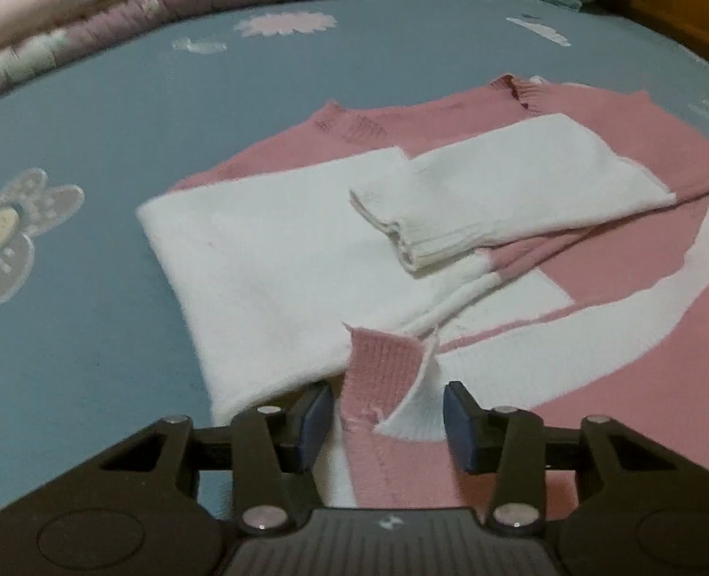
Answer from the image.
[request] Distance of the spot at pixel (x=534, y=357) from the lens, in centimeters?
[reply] 17.6 cm
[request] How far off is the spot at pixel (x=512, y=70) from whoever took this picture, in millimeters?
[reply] 415 mm
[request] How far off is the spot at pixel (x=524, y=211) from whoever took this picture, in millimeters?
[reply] 227 mm
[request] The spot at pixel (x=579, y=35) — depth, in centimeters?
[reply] 57.1 cm
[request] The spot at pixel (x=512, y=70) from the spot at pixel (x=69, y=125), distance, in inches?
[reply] 19.5 in
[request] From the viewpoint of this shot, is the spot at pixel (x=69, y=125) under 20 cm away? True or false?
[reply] false
